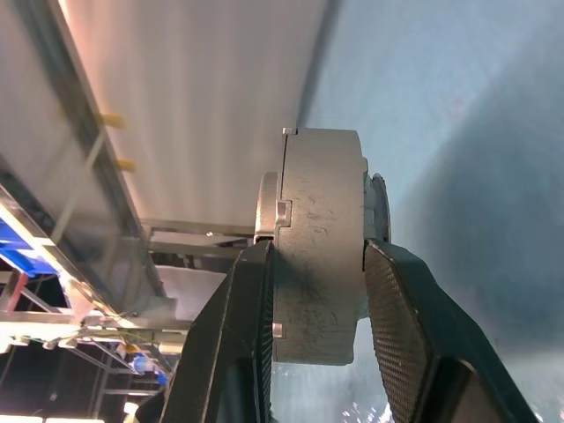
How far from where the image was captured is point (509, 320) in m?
0.12

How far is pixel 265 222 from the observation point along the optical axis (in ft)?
0.34

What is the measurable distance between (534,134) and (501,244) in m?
0.04

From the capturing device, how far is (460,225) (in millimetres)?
158

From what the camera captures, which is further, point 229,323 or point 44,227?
point 44,227

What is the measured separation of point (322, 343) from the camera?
0.339 ft

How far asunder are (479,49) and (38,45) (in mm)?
609

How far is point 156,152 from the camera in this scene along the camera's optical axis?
0.88 m

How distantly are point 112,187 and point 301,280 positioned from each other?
0.90 m

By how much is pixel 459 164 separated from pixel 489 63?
4.5cm

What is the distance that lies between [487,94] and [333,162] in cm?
9.1

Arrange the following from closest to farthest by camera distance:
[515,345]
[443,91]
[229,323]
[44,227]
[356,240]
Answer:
[229,323] < [356,240] < [515,345] < [443,91] < [44,227]

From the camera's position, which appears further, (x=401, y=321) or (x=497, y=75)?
(x=497, y=75)

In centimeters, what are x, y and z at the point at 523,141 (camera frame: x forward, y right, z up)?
(12.7, 9.0, 2.6)

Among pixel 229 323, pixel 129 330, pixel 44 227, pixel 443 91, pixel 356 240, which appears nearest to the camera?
pixel 229 323

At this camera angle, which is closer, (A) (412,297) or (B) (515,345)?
(A) (412,297)

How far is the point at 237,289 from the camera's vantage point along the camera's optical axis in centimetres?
7.4

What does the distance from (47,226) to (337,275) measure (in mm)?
637

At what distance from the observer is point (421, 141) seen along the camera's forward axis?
7.97 inches

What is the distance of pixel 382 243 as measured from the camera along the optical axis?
0.09 m

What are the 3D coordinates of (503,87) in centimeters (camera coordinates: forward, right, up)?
(14.1, 9.2, 5.1)

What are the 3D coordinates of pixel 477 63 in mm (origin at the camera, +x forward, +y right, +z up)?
(160, 92, 68)

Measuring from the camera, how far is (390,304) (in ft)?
0.25
